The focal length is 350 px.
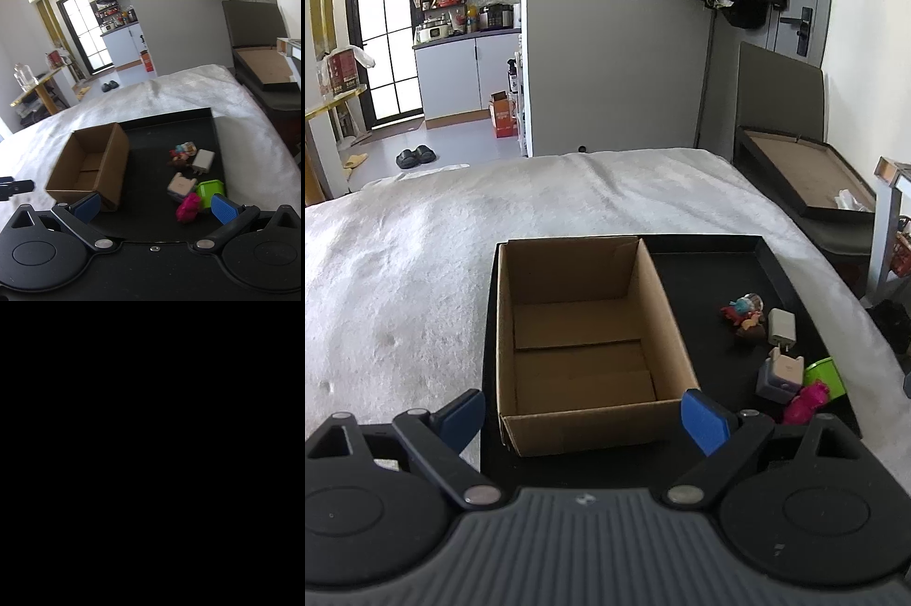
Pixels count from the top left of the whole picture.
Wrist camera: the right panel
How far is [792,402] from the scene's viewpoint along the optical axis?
0.31 metres

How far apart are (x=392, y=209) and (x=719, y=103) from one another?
4.888 feet

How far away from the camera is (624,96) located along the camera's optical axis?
1.41m

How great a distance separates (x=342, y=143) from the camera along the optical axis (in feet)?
6.58

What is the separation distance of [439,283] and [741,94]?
844mm

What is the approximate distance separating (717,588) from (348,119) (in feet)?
10.97

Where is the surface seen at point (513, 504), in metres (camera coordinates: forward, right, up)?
(0.054, -0.017, -0.037)

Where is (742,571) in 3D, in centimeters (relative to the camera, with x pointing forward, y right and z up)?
(3.9, 2.2, -4.1)

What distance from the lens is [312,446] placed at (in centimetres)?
5.8

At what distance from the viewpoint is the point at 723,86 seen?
1326mm

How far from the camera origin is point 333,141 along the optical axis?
47.43 inches

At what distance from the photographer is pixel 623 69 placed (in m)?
1.31

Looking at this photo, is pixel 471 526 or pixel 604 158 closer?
pixel 471 526

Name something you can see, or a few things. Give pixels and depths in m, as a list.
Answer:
- green block (824,375): 0.312 m
- white fuzzy blanket (378,279): 0.418 m
- grey-white cube toy (780,375): 0.310 m
- pink toy (805,403): 0.291 m
- flat box (807,172): 0.745 m
- black tray (706,270): 0.459 m

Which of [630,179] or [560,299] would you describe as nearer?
[560,299]

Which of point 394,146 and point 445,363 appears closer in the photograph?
point 445,363

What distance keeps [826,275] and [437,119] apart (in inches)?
104.79

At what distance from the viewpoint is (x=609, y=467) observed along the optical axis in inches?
10.80
